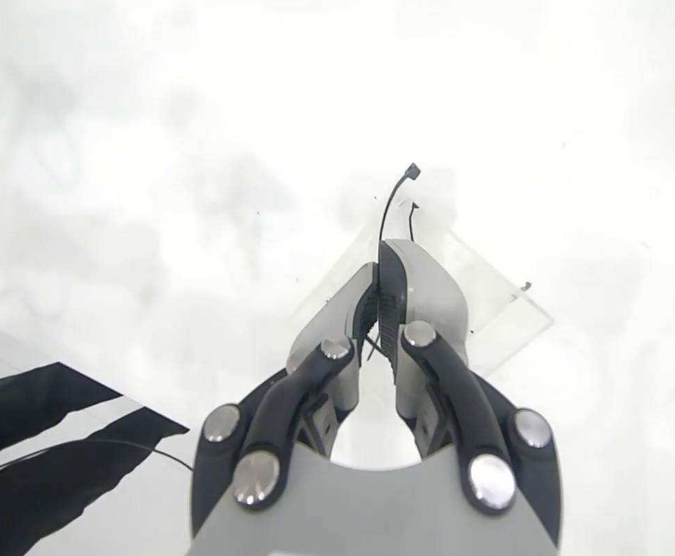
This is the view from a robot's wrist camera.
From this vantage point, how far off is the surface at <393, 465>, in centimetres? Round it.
22 centimetres or so.
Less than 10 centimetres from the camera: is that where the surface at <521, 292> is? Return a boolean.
False
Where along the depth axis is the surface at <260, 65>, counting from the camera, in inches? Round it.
Around 7 inches.
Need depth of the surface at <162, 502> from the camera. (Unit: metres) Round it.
Somewhere near 1.51 metres.
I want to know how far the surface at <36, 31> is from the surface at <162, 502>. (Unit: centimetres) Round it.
roughly 179 centimetres
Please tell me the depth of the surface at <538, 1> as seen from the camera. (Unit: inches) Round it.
Estimated at 5 inches.
